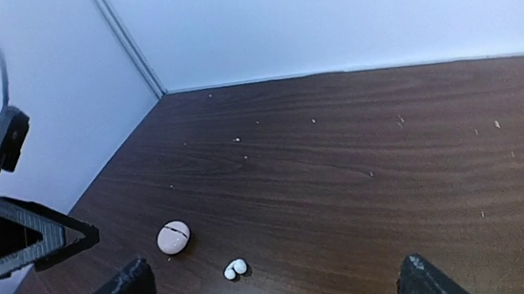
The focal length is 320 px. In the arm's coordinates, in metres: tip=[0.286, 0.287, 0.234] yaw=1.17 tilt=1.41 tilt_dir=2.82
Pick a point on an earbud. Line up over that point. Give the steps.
Earbud: at (236, 267)
Spot straight below the gripper: below the picture
Gap right in the picture: about -0.147 m
Gap up in the picture: about 0.133 m
Picture right, in the arm's axes = (cos(yaw), sin(yaw)) = (cos(1.17), sin(1.17)) = (0.390, 0.921)
Picture up, in the arm's axes = (-sin(yaw), cos(yaw)) = (-0.921, 0.390)
Move = gap right * picture right + gap up * picture up = -0.147 * (0.390, 0.921) + 0.133 * (-0.921, 0.390) = (-0.180, -0.084) m
Goal = tip + move = (0.286, 0.287) + (-0.180, -0.084) = (0.106, 0.203) m
Length of the move = sqrt((-0.180)^2 + (-0.084)^2) = 0.199 m
Lined up already (within 0.02 m)? 0.199 >= 0.02, so no
